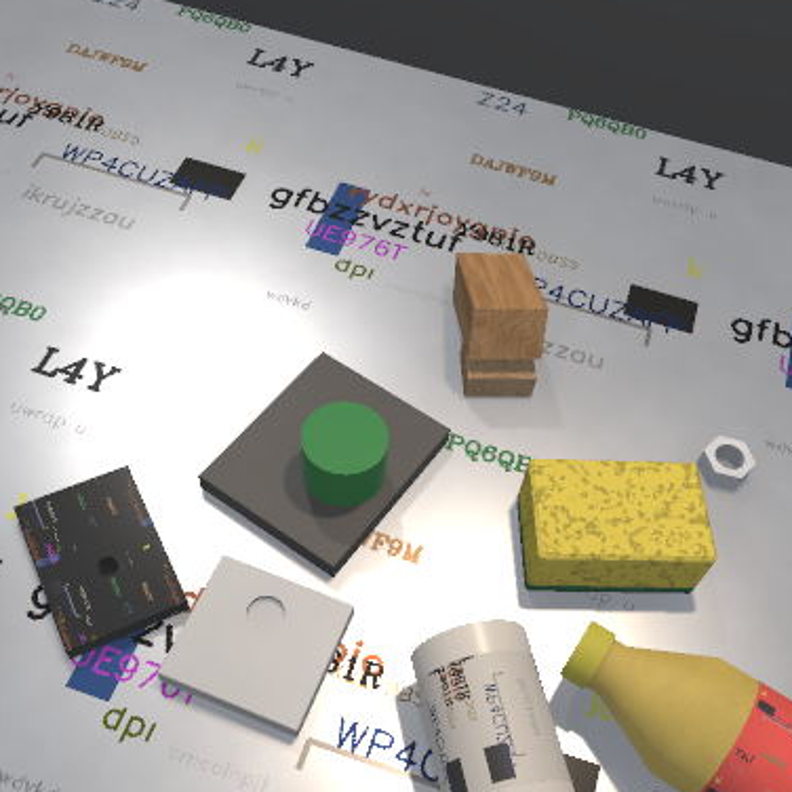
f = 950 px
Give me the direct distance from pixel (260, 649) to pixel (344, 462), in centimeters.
10cm
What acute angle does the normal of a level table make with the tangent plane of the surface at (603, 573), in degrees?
1°
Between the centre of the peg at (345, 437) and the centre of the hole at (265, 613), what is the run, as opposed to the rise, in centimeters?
9cm
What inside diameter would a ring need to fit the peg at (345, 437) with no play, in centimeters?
5cm
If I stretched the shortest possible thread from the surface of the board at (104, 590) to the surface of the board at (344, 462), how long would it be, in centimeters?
3cm
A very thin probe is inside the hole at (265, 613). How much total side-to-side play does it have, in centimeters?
2cm
